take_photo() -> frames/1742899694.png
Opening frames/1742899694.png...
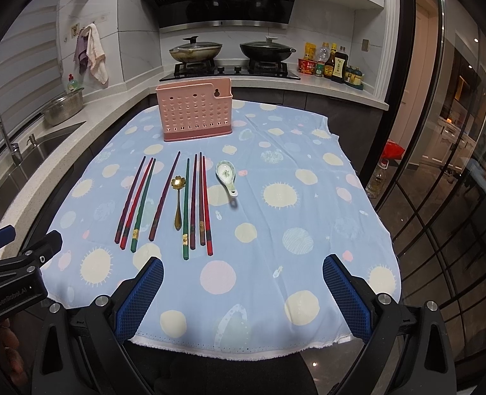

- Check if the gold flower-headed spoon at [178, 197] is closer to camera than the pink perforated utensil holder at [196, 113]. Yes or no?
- Yes.
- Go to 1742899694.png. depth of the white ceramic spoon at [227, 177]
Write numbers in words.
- Thirty-seven centimetres.
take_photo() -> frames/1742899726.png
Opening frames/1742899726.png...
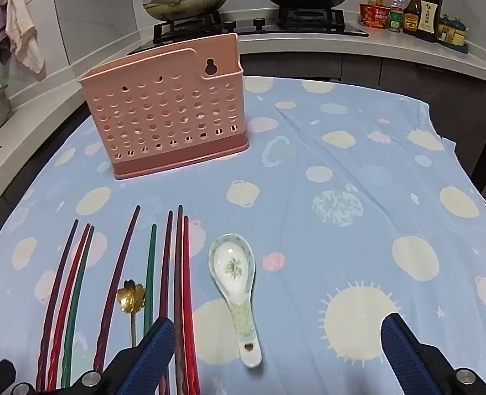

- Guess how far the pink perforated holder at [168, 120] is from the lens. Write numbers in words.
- Thirty-two centimetres.
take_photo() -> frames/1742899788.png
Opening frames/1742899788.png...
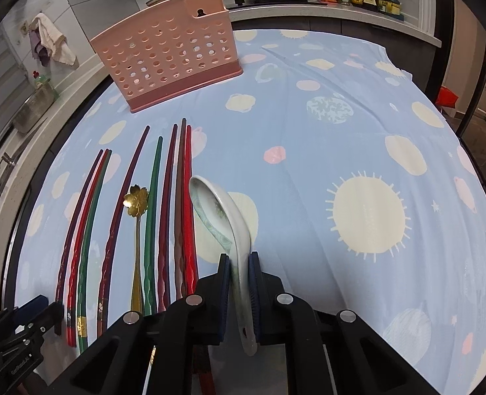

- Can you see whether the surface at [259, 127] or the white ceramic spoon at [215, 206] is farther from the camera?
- The surface at [259, 127].
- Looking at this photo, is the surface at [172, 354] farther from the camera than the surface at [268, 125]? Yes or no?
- No.
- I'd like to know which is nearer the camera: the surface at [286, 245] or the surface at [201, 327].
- The surface at [201, 327].
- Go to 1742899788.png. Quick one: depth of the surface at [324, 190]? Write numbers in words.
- Fourteen centimetres.
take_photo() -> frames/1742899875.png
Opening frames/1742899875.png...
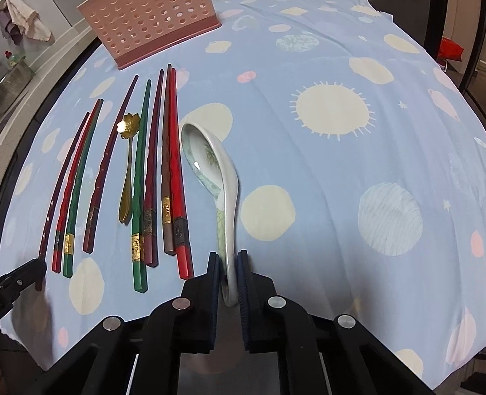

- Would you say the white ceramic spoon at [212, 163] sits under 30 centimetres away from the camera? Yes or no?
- Yes.
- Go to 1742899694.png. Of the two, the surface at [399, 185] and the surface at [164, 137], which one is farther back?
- The surface at [399, 185].
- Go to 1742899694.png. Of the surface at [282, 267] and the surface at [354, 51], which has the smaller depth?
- The surface at [282, 267].
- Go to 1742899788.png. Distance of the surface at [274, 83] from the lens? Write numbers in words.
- Twenty-three centimetres.
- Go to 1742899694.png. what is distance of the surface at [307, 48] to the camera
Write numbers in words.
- One hundred eight centimetres.
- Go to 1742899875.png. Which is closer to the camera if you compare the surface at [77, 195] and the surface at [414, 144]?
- The surface at [414, 144].
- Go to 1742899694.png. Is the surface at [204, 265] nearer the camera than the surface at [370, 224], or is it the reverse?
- The surface at [204, 265].
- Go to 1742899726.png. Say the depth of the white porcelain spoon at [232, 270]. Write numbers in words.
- Twenty-three centimetres.
